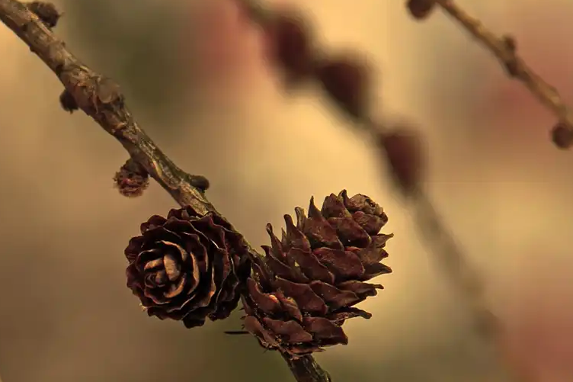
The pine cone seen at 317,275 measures 2.1 cm across.
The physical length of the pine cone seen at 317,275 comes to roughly 3.0 cm.
